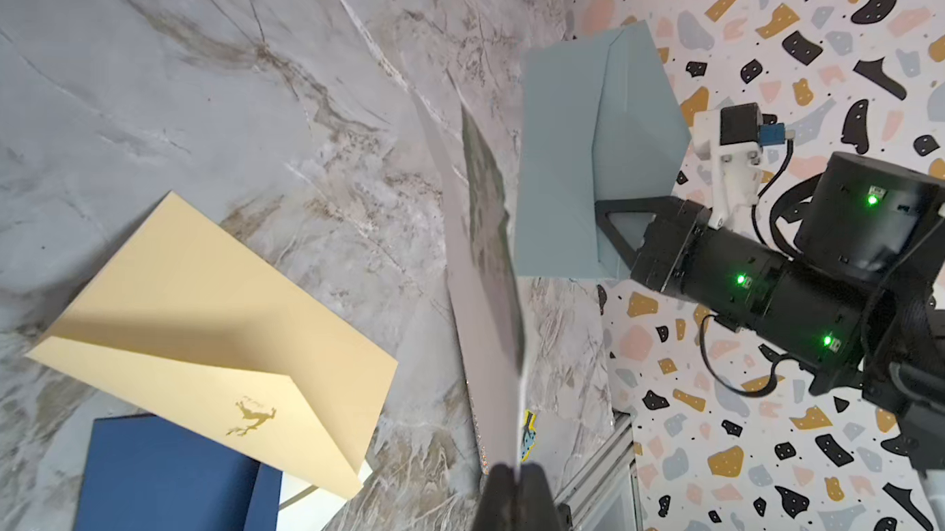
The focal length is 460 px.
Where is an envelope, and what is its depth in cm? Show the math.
Location: (188, 331)
Opposite edges: (98, 274), (382, 402)
Apparent span = √((382 - 98)² + (402 - 274)²) = 312 px
Actual span ≈ 21.6 cm
Depth = focal length × actual span / apparent span = 460 × 21.6 / 312 = 31.8 cm
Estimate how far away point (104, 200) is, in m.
0.270
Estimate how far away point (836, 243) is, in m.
0.265
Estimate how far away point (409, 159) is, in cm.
44.5
